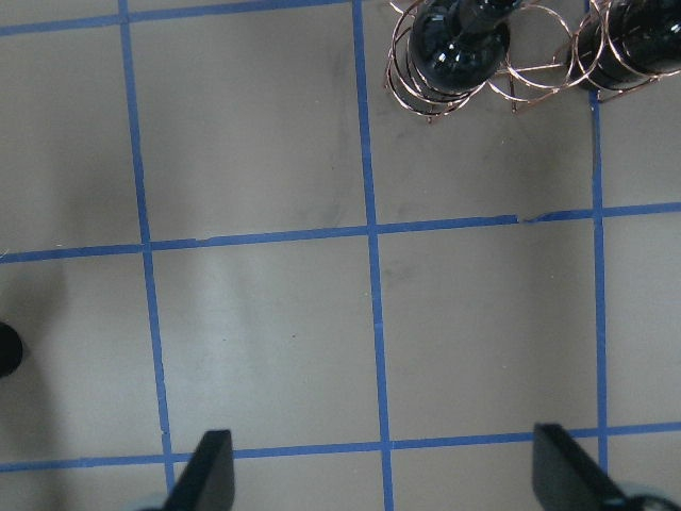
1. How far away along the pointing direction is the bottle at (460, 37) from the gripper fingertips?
0.18 m
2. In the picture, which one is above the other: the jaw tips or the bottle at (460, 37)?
The bottle at (460, 37)
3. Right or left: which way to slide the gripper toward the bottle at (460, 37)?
Right
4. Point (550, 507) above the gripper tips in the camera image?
No
